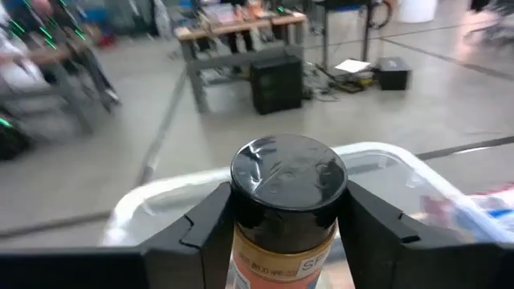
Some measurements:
Query: Exercise: find the lateral displacement from the fingertips to the spice jar at pixel (283,189).
Result: Left by 2 millimetres
Query: Please report the up or down distance, in the wrist camera image, between the gripper's pointing line and the spice jar at pixel (283,189).
Result: Up by 12 millimetres
Query: Say how far the tool tip is from the black lid at pixel (287,240).
Result: 25 millimetres
